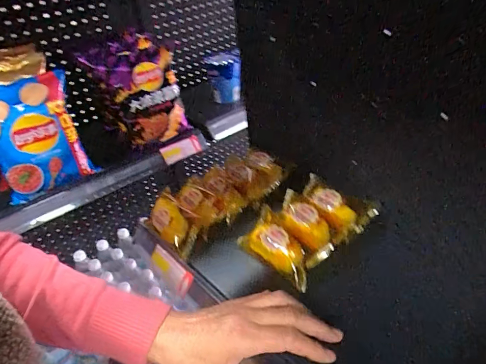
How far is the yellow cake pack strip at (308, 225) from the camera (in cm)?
49.2
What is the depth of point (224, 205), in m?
0.53
